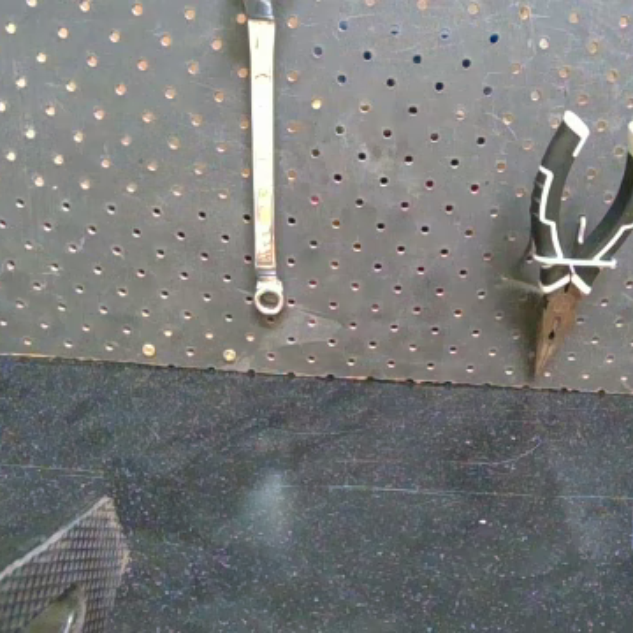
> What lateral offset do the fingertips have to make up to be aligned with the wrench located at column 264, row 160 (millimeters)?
Left: 81 mm
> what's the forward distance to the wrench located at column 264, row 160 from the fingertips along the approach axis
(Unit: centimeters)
Approximately 24.3 cm
